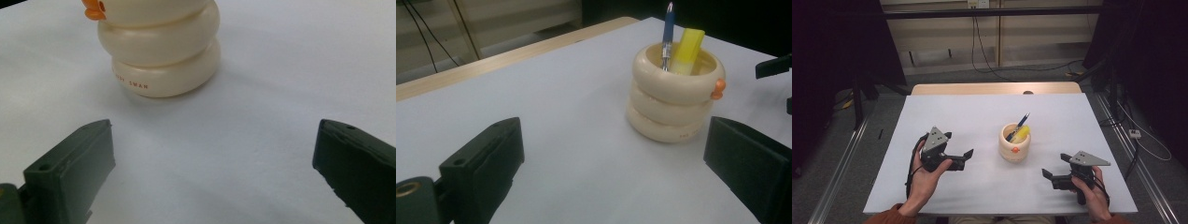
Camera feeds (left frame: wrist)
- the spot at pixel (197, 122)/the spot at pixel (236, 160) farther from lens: the spot at pixel (197, 122)
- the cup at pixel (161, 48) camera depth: 15 centimeters
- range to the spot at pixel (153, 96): 19 centimeters
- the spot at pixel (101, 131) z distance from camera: 8 centimeters
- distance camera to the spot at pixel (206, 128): 17 centimeters
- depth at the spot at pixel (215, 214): 12 centimeters
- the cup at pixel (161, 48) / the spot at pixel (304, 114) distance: 12 centimeters
